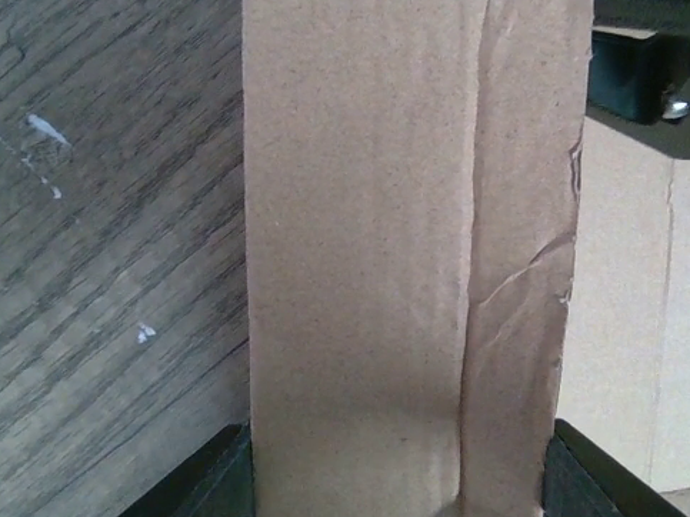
### Is pixel (x=547, y=473) located more distant from the camera compared to pixel (x=150, y=286)?
[A] Yes
[B] No
B

### I'd like the distance from the camera to pixel (x=525, y=36).
[A] 0.076 m
[B] 0.043 m
[C] 0.025 m
A

### How far is pixel (x=117, y=124) from where the picture was taken?
[A] 0.103 m
[B] 0.065 m
[C] 0.162 m
[D] 0.256 m
C

### When you look at this photo, can you tell me which of the two, pixel (x=109, y=180) or pixel (x=580, y=97), is positioned farther away from the camera that took it?
[A] pixel (x=109, y=180)
[B] pixel (x=580, y=97)
A

### From the camera, how far is pixel (x=362, y=156)?
[A] 0.019 m
[B] 0.039 m
[C] 0.080 m
C

### If you stretched a string from pixel (x=580, y=97) straight to pixel (x=547, y=473), how long would it be?
[A] 0.057 m
[B] 0.086 m
A

